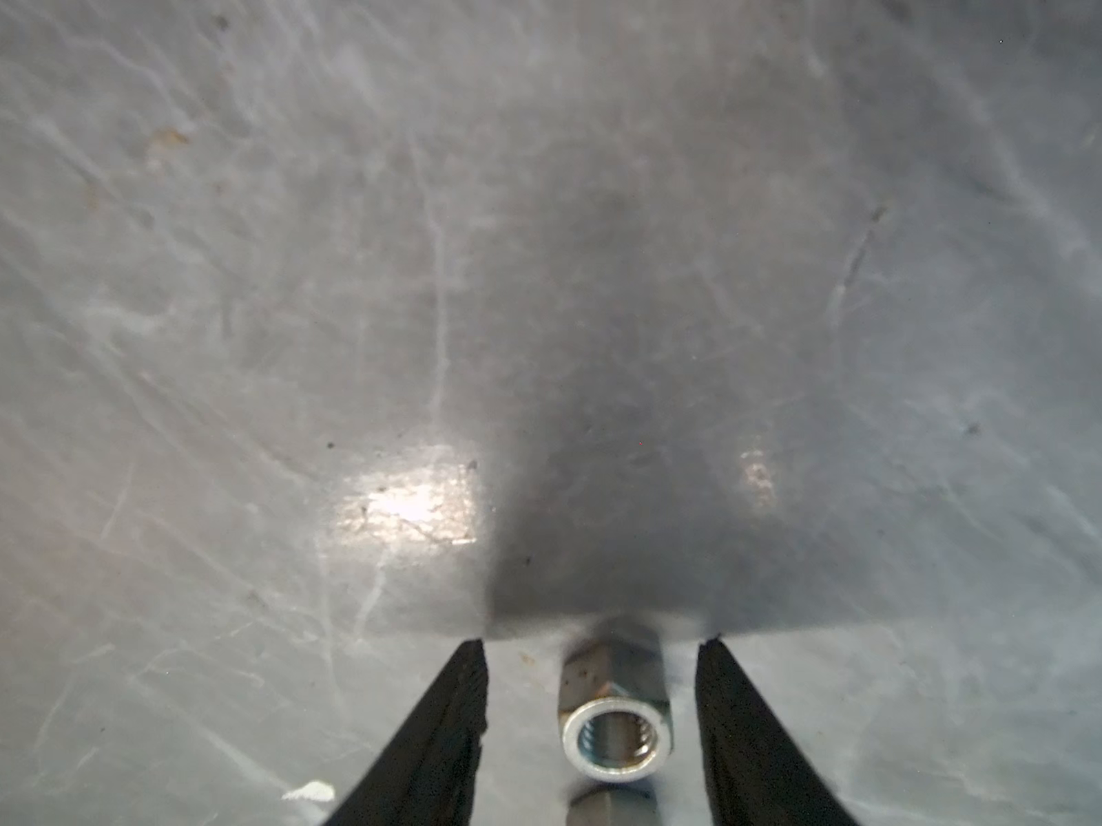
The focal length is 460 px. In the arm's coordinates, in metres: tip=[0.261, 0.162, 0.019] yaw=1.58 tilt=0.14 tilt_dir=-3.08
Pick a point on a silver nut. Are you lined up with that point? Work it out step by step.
Silver nut: at (617, 735)
Spot straight below the gripper: (596, 660)
Offset right in the picture ≈ 0.005 m
Offset up in the picture ≈ -0.017 m
Picture right, in the arm's axes = (cos(yaw), sin(yaw)) = (cos(1.58), sin(1.58)) = (-0.009, 1.000)
Picture up, in the arm's axes = (-sin(yaw), cos(yaw)) = (-1.000, -0.009)
Move = offset right × picture right + offset up × picture up = 0.005 × (-0.009, 1.000) + (-0.017) × (-1.000, -0.009) = (0.017, 0.005) m
Target = tip + move = (0.261, 0.162) + (0.017, 0.005) = (0.278, 0.167) m
Distance to move = √(0.017² + 0.005²) = 0.018 m
Lined up (within 0.02 m)? 0.018 < 0.02, so yes
